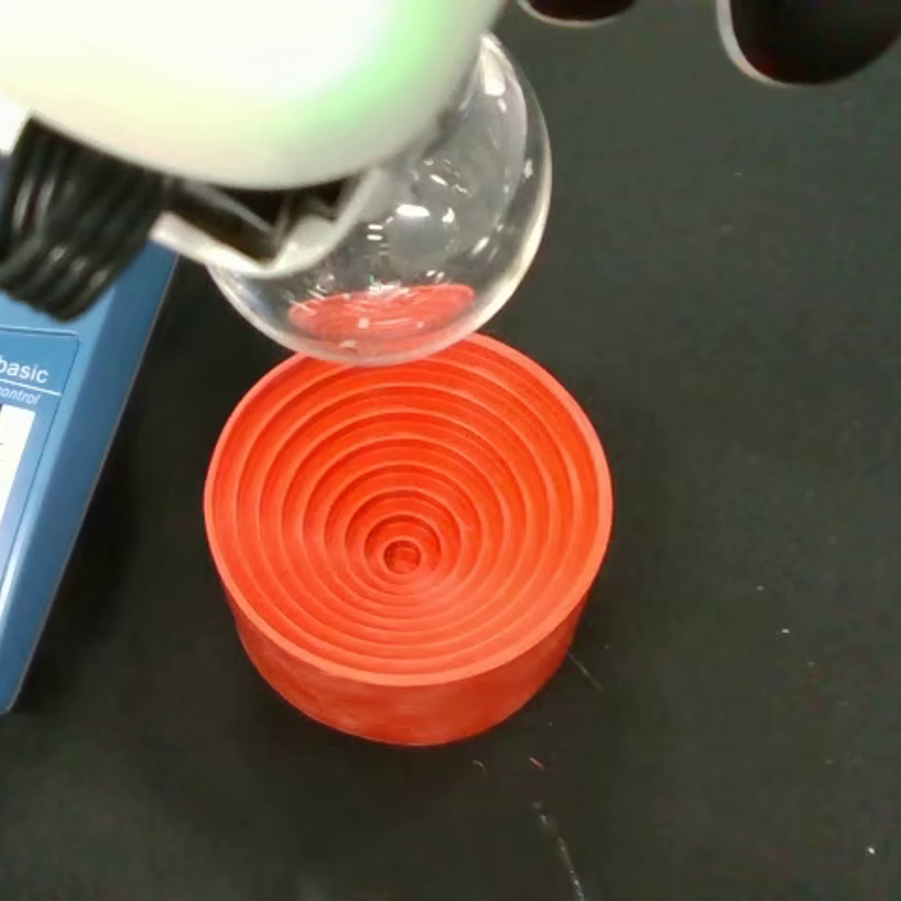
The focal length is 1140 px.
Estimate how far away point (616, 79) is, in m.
0.39
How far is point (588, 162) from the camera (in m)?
0.38
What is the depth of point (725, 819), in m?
0.28
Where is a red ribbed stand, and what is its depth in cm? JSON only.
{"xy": [410, 515], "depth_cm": 29.2}
